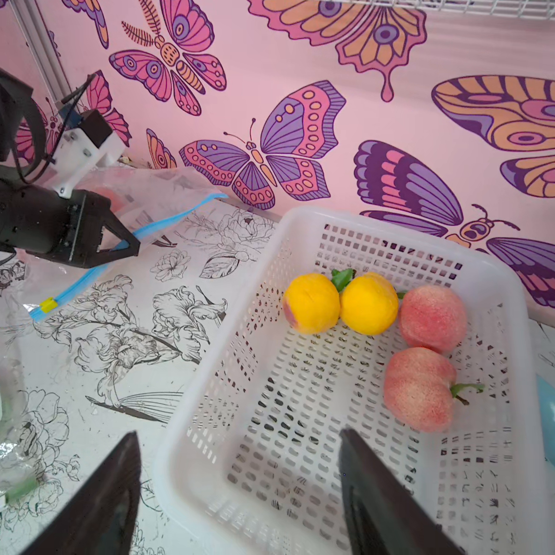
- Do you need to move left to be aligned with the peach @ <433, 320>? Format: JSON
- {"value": false}
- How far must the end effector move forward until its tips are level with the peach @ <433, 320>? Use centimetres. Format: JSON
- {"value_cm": 22.5}
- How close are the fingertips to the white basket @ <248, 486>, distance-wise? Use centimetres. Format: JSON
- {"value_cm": 26.8}
